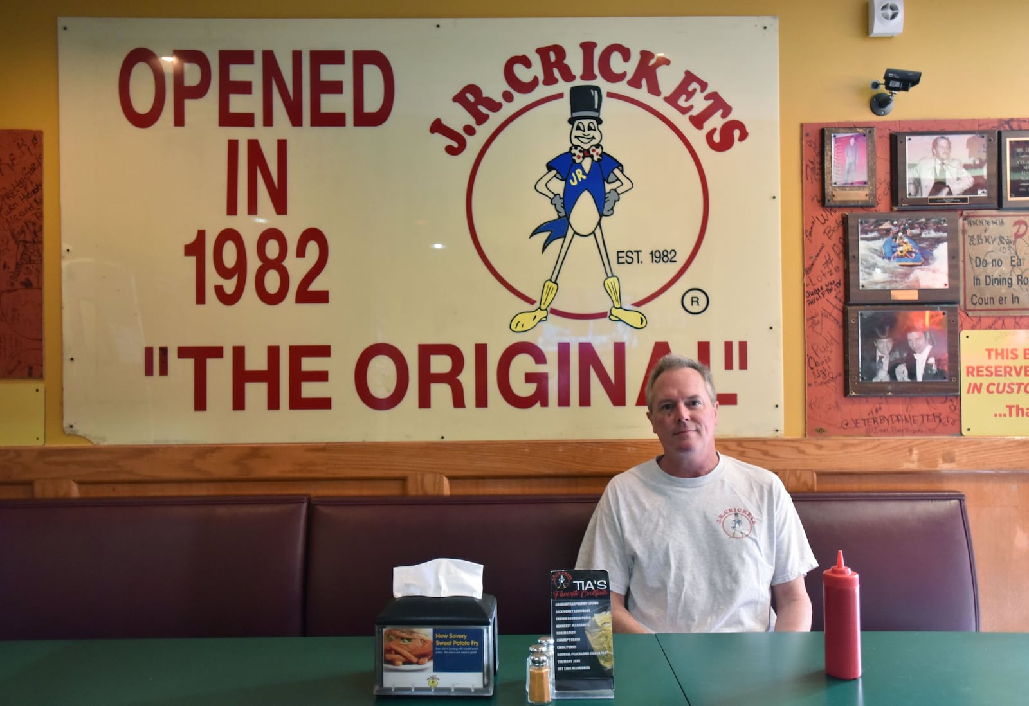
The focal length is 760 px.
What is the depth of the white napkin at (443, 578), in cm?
143.1
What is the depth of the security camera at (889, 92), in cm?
254.9
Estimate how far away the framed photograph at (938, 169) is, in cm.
261.9
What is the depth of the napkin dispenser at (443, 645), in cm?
131.9
